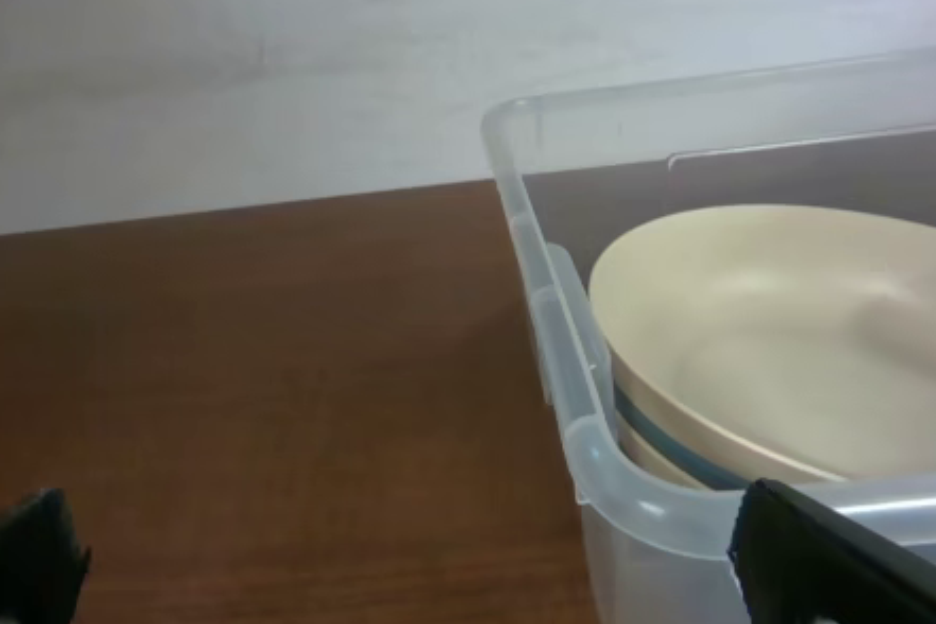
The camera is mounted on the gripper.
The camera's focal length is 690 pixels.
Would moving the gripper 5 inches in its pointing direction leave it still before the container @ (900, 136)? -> yep
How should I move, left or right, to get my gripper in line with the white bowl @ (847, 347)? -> Horizontally, the white bowl @ (847, 347) is offset from the gripper to the right.
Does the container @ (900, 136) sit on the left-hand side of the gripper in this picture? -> nope
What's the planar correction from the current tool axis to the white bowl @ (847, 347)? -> Aligning the claw with the white bowl @ (847, 347) in the gripper frame takes 20.5 centimetres right and 10.0 centimetres down.
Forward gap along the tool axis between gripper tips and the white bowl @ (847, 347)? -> The remaining forward travel before the fingers are even with the white bowl @ (847, 347) is 20.7 centimetres.
